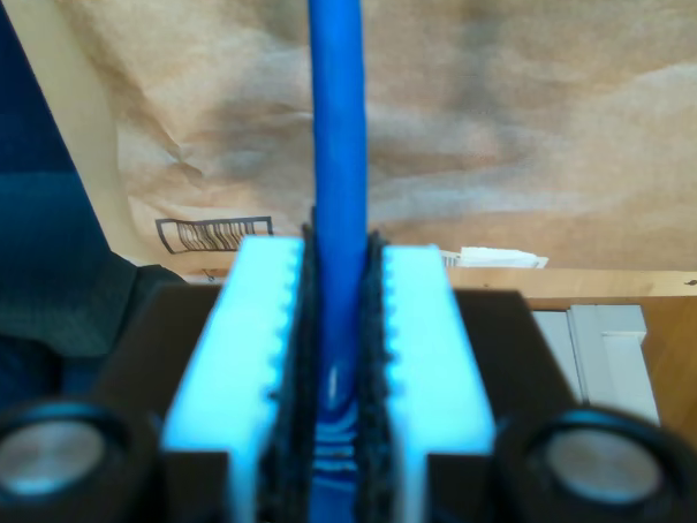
Tell me the distance from the viewpoint to the point at (402, 146). Measure in cm. Number only.
41.9
Depth to the point at (418, 50), please. Measure in cm. Number only.
37.9
Does the gap between the lens and the point at (138, 75) exceed 80 cm?
No
What's the distance to the point at (673, 275) from the camera position? Measure in cm. Number only.
61.8
For my depth test, please say which of the point at (116, 17) and the point at (70, 351) is the farther object.
point at (70, 351)
